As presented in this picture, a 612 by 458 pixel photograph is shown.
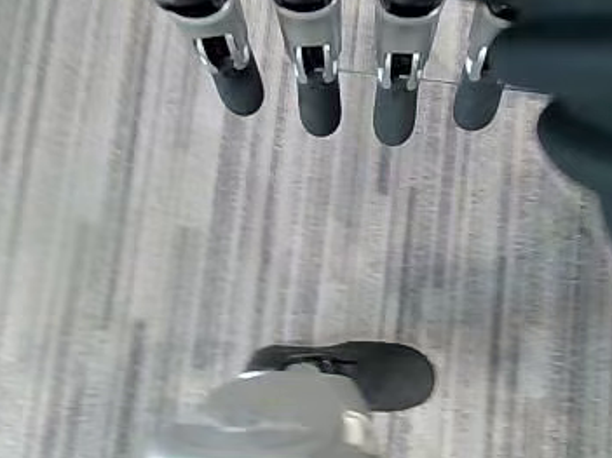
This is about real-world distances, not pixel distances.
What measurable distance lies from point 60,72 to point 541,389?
0.533 metres

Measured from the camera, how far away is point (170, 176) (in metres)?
0.522

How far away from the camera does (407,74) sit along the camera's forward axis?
0.161 m

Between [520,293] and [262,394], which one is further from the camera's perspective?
[520,293]

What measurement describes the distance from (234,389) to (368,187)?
279 mm

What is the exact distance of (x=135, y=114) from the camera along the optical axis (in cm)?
52.8

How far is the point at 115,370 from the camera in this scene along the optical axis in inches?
20.20

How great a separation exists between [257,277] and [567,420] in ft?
1.025

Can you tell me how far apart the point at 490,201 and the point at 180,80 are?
12.40 inches

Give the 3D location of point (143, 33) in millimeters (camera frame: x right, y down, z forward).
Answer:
(-152, -186, 532)

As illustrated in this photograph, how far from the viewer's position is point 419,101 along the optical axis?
510mm

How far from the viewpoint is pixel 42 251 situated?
1.722ft

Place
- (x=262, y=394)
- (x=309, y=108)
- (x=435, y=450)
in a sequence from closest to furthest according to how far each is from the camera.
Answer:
1. (x=309, y=108)
2. (x=262, y=394)
3. (x=435, y=450)

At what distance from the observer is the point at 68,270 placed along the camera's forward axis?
0.522 meters

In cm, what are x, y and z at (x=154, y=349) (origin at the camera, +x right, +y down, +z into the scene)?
(-13.3, 10.7, 51.2)

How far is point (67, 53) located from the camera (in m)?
0.535

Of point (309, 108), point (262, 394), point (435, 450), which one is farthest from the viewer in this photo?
point (435, 450)

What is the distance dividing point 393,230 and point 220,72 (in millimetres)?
363

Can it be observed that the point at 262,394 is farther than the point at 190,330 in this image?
No

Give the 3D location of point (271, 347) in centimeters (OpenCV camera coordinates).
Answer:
(-3.0, 10.7, 50.3)

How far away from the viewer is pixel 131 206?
52.2 centimetres

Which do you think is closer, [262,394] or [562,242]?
[262,394]

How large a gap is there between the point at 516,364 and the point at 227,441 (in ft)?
1.143
